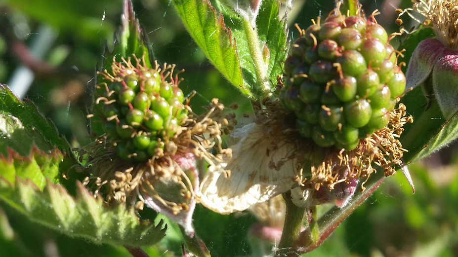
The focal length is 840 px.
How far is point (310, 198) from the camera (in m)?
0.09
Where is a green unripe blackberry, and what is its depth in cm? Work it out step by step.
Location: (341, 81)
Endpoints: (324, 146), (357, 16)
Apparent size = √((357 − 324)² + (146 − 16)²) = 134 px
Actual size ≈ 1.3 cm
Distance from the camera = focal length × actual size ÷ apparent size = 840 × 1.3 ÷ 134 = 8.1 cm
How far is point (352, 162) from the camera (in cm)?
8.5
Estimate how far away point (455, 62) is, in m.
0.09
